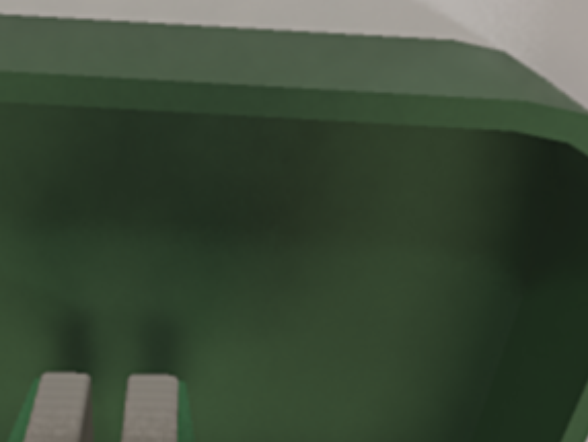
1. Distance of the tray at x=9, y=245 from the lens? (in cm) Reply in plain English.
The depth of the tray at x=9, y=245 is 10.6cm.
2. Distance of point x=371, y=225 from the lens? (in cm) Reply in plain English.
The depth of point x=371, y=225 is 11.2cm.
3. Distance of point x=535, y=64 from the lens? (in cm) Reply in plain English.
The depth of point x=535, y=64 is 10.6cm.
